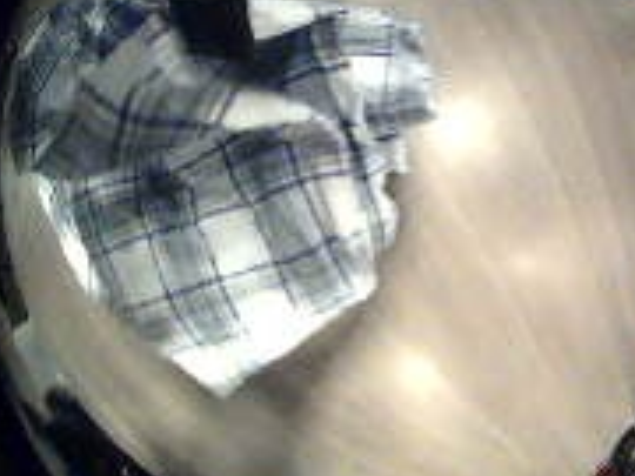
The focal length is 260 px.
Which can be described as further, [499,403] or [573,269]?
[499,403]

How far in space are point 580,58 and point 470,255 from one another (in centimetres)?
30.5

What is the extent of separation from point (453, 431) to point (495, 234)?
0.744 feet

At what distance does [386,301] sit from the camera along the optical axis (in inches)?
8.24

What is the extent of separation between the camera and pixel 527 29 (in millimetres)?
168

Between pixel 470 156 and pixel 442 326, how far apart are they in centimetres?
15.5

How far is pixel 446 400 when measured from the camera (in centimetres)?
22.5

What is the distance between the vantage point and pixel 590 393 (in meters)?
0.238

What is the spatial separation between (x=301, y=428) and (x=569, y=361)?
0.337 m

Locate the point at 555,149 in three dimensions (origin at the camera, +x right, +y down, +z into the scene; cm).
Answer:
(23.8, -9.4, 18.7)

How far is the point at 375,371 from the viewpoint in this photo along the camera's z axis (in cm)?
21.8

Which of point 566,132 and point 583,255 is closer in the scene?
point 566,132

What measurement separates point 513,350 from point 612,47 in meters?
0.479

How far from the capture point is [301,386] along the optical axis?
8.70 inches

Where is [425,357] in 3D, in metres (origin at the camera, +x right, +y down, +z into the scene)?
(0.087, 0.111, 0.217)

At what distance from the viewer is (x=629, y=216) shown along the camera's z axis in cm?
19.4

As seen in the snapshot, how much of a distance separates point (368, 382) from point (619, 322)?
1.336ft

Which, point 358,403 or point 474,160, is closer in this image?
point 474,160

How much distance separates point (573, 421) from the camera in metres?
0.245

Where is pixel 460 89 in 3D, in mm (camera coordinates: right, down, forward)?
(112, -130, 183)

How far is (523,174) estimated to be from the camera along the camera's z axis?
19.2 cm
